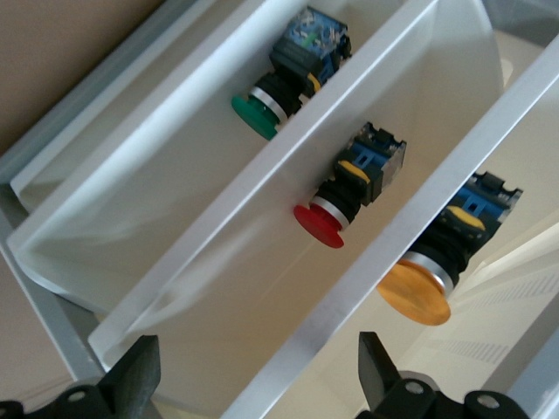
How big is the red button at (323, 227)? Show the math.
True size ≈ 3.4 cm
Edge pixels: (301, 205), (342, 246)
Size in pixels = √((342 - 301)² + (246 - 205)²) = 58 px
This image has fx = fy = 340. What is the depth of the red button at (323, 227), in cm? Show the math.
Distance from the camera = focal length × true size / size in pixels = 340 × 3.4 / 58 = 19.9 cm
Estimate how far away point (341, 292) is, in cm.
13.0
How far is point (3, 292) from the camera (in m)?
0.29
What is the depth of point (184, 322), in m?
0.19
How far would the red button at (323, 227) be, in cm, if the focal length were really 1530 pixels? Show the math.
Distance from the camera = focal length × true size / size in pixels = 1530 × 3.4 / 58 = 89.7 cm
